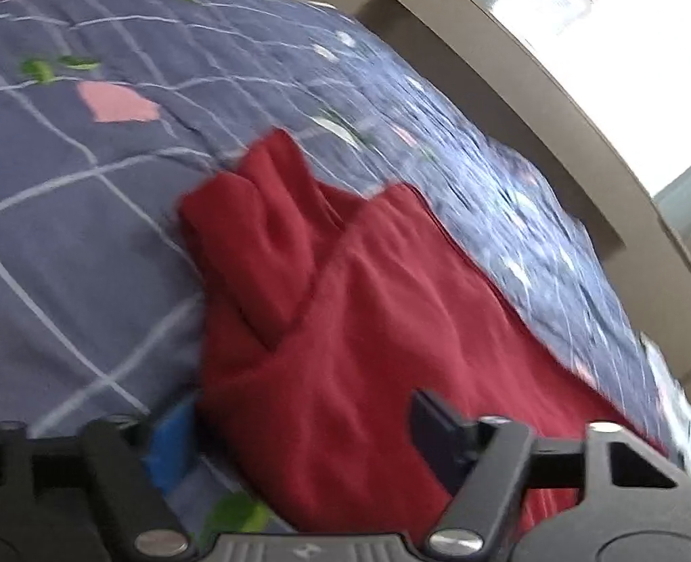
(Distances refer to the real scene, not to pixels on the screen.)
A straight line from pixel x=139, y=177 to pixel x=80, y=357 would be four inches long.
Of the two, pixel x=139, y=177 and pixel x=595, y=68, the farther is pixel x=595, y=68.
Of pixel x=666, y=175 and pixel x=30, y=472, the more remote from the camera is pixel x=666, y=175.
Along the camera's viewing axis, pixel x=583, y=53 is eighty-two inches out.
